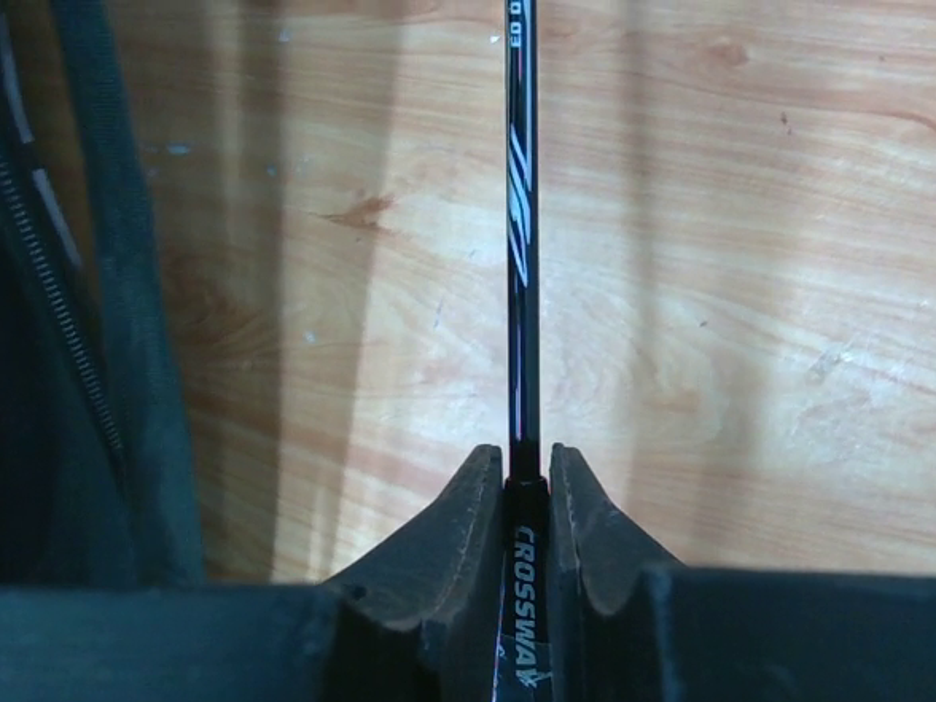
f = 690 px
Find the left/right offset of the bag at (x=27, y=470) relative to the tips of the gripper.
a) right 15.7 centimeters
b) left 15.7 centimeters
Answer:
b)
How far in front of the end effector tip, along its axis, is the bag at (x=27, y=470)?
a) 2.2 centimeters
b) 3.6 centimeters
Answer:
b)
